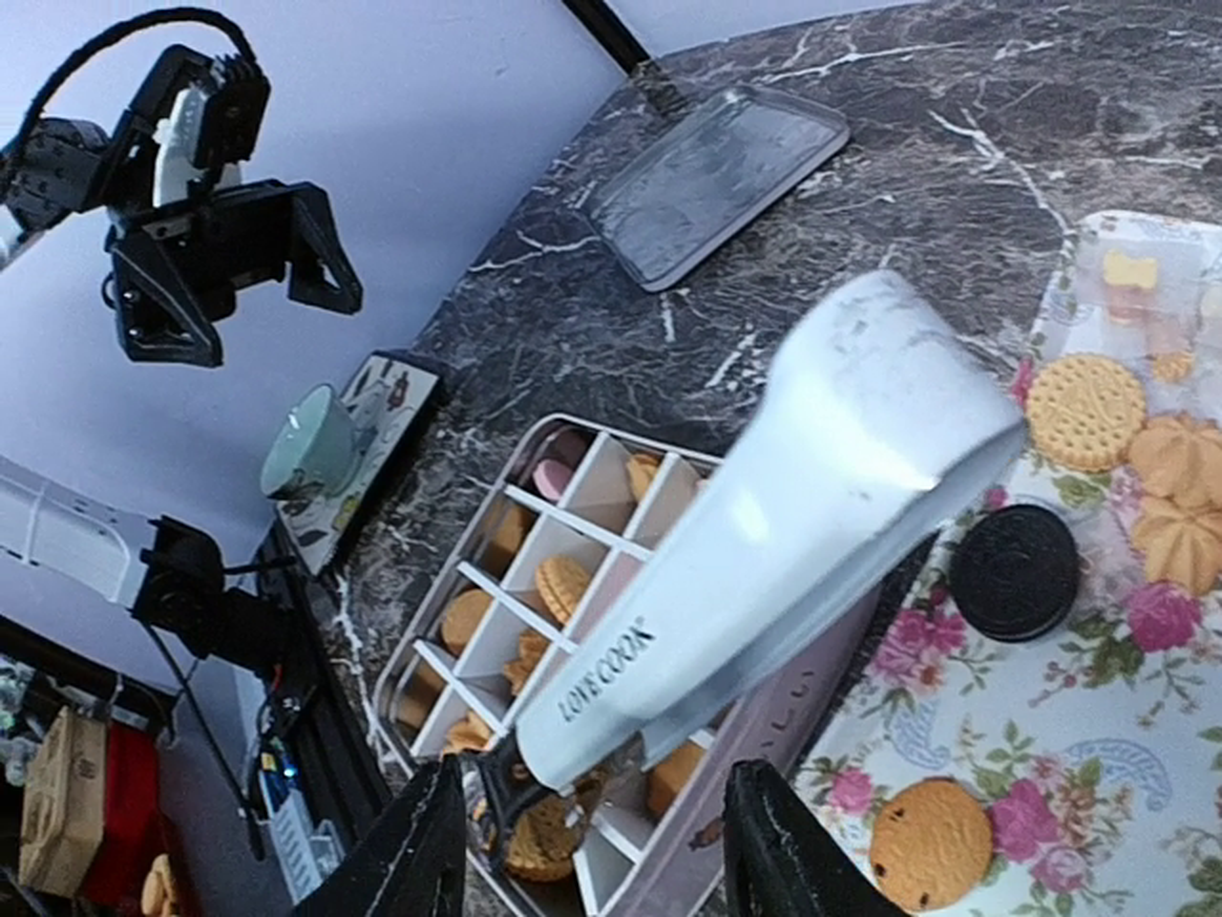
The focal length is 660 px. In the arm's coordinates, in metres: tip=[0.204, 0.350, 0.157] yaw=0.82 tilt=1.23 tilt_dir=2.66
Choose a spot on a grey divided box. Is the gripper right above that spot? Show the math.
Grey divided box: pixel (642, 864)
Where the gripper would land: (861, 836)
Error right in the image ≈ -0.055 m
Error up in the image ≈ -0.003 m
Image right, in the arm's axes = (cos(yaw), sin(yaw)) = (cos(0.82), sin(0.82)) = (0.682, 0.731)
Image up, in the arm's axes = (-sin(yaw), cos(yaw)) = (-0.731, 0.682)
Move = error right × image right + error up × image up = -0.055 × (0.682, 0.731) + (-0.003) × (-0.731, 0.682) = (-0.035, -0.042) m
Goal = tip + move = (0.204, 0.350) + (-0.035, -0.042) = (0.169, 0.308) m
Distance to move = √((-0.035)² + (-0.042)²) = 0.055 m
Lined up (within 0.02 m)? 0.055 ≥ 0.02, so no
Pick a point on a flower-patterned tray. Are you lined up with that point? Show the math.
Flower-patterned tray: pixel (1083, 730)
Where the gripper would land: (861, 836)
Error right in the image ≈ 0.080 m
Error up in the image ≈ 0.013 m
Image right, in the arm's axes = (cos(yaw), sin(yaw)) = (cos(0.82), sin(0.82)) = (0.682, 0.731)
Image up, in the arm's axes = (-sin(yaw), cos(yaw)) = (-0.731, 0.682)
Move = error right × image right + error up × image up = 0.080 × (0.682, 0.731) + 0.013 × (-0.731, 0.682) = (0.045, 0.067) m
Goal = tip + move = (0.204, 0.350) + (0.045, 0.067) = (0.249, 0.417) m
Distance to move = √(0.045² + 0.067²) = 0.081 m
Lined up (within 0.02 m)? 0.081 ≥ 0.02, so no
